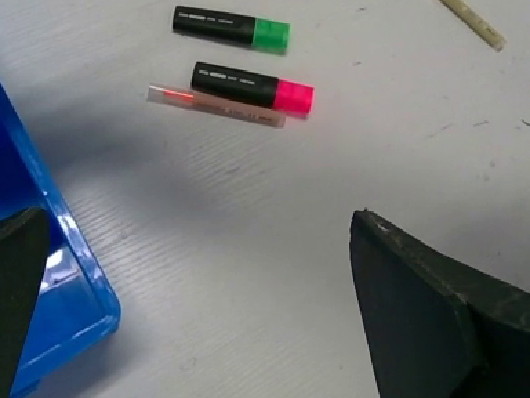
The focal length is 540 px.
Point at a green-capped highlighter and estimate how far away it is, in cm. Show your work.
Position in the image: (229, 28)
Edges: (172, 17), (289, 40)
Size in the image = √((289 - 172)² + (40 - 17)²) = 119 px
True size ≈ 10.5 cm
Distance = focal length × true size / size in the image = 540 × 10.5 / 119 = 47.6 cm
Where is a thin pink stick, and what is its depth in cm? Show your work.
Position in the image: (187, 98)
Edges: (148, 91), (284, 119)
Size in the image = √((284 - 148)² + (119 - 91)²) = 139 px
True size ≈ 11.9 cm
Distance = focal length × true size / size in the image = 540 × 11.9 / 139 = 46.2 cm
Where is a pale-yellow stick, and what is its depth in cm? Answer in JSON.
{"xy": [457, 8], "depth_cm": 53.2}
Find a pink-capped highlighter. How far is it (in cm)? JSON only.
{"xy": [253, 86], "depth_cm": 46.0}
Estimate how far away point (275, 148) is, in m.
0.460
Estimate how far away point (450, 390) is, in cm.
8.5
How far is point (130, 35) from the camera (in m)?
0.481
